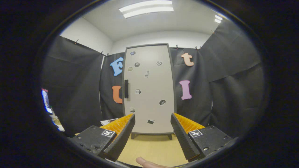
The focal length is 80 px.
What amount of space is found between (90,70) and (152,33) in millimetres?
2009

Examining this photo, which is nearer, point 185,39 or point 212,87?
point 212,87

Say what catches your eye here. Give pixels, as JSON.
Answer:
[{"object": "light wooden table", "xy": [151, 149]}]

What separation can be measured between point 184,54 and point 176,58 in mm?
188

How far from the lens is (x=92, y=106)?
95.3cm

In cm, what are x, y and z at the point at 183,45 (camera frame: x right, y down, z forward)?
(80.3, -119.9, 150.3)

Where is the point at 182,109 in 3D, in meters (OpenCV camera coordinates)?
(0.517, 0.424, 1.148)

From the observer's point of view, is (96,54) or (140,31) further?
(140,31)

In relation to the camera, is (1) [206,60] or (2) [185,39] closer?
(1) [206,60]

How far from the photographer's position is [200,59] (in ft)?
3.526

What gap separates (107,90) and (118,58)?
2.355 feet

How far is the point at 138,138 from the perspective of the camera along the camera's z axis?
55.8cm

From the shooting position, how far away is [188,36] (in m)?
1.482

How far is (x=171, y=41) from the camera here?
1596 mm

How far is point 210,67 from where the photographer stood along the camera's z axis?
33.44 inches

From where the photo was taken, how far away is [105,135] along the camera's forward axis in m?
0.060

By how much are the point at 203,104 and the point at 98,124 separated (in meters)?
1.873

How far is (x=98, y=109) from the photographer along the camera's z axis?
1.059 metres
